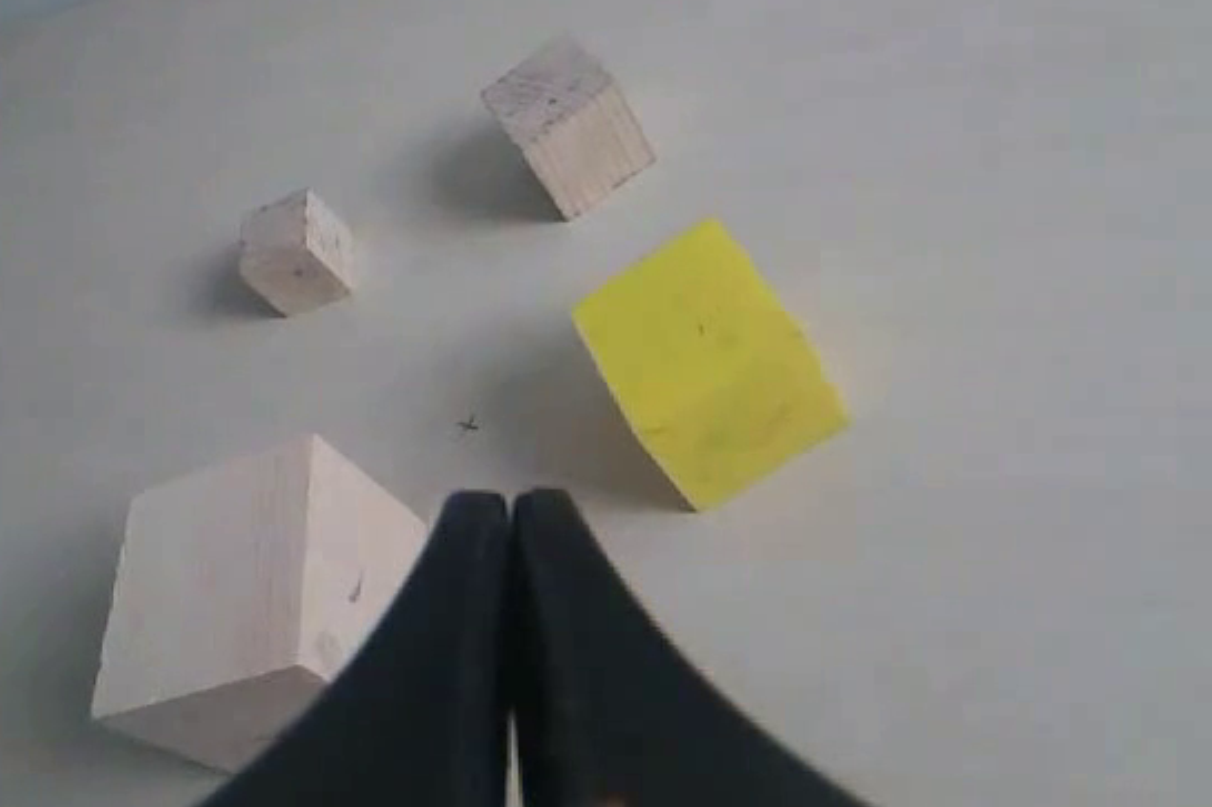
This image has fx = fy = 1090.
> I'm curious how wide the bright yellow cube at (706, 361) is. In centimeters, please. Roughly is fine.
6 cm.
